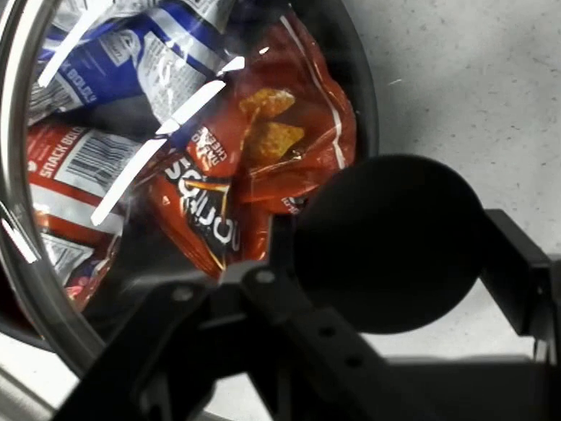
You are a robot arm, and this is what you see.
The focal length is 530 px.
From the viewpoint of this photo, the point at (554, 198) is 36 cm away.
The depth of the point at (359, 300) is 16 cm.
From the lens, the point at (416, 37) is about 32 cm away.
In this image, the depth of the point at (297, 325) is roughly 10 cm.
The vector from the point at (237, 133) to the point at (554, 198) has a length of 23 cm.
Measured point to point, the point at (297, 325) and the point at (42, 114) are 25 cm apart.
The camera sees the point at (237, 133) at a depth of 29 cm.
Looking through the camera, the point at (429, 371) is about 10 cm away.
